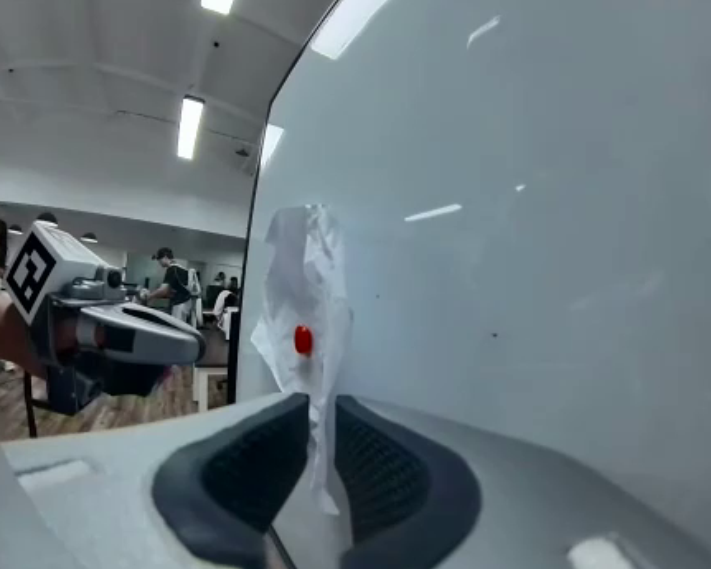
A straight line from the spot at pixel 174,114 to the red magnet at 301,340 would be 4.22 m long.
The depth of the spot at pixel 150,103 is 2.23 m.
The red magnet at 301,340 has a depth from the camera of 0.25 m.
